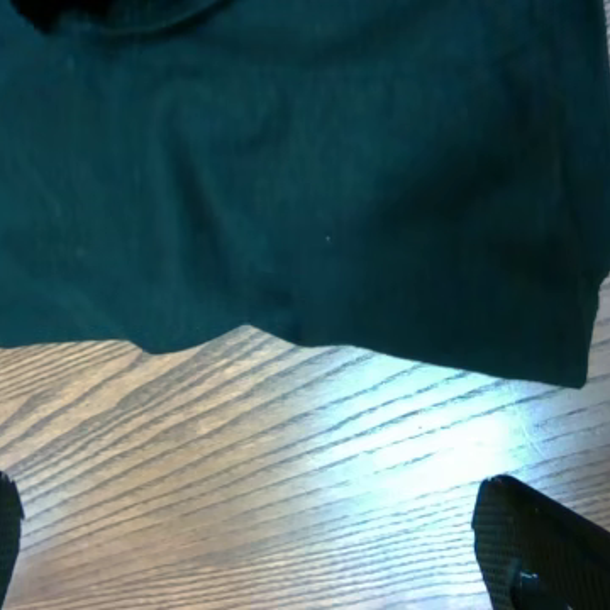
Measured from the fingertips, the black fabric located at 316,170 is 5.2 inches away.
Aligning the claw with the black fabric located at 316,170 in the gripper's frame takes 1.0 inches right and 1.3 inches up.
